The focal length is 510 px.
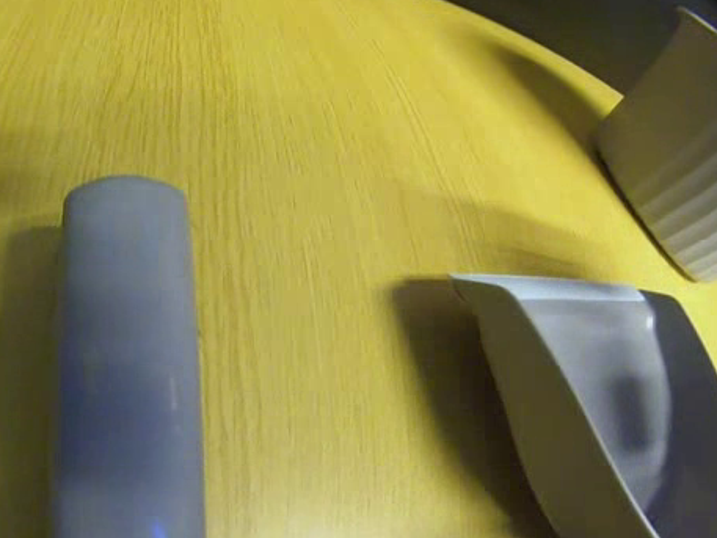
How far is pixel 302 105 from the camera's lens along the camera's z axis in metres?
0.255

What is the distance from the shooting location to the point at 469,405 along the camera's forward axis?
7.90 inches

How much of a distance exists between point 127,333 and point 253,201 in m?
0.111

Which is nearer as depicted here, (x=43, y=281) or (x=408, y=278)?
(x=43, y=281)

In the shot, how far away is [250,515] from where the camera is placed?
0.452 ft

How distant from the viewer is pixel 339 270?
0.203 meters

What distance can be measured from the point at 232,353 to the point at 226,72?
0.583 feet

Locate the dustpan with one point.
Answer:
(604, 418)

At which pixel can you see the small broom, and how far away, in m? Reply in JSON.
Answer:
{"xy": [127, 410], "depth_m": 0.094}

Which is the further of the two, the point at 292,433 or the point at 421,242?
the point at 421,242

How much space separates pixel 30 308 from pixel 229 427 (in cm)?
8.2

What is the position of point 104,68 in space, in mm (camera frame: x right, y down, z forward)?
(-112, -125, 219)

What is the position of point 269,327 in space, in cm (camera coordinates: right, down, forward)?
(-3.2, 2.3, 17.5)

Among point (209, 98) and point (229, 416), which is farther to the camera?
point (209, 98)

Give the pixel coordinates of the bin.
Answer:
(714, 192)

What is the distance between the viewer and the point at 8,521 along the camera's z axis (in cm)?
10.1

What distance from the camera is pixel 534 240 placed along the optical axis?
0.927 ft

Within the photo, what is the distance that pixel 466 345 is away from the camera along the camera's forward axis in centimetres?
21.5

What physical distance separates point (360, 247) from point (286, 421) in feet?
0.296

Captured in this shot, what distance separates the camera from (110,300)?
0.107 metres
